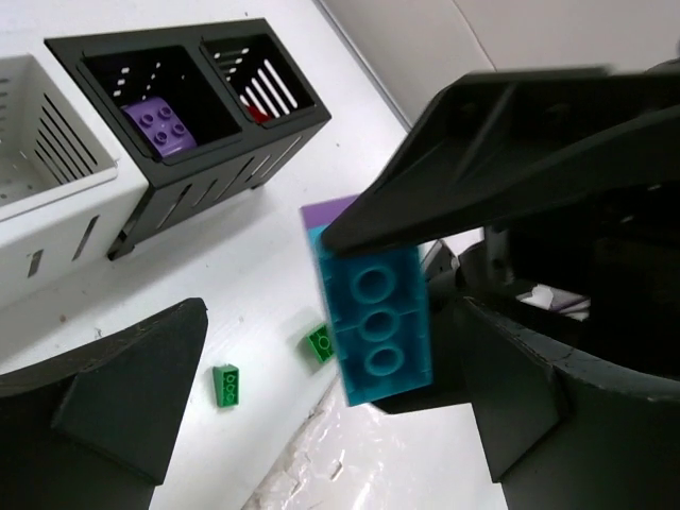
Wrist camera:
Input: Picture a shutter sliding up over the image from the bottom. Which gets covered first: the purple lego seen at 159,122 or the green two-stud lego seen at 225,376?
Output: The green two-stud lego
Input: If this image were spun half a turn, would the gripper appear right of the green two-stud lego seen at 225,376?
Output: No
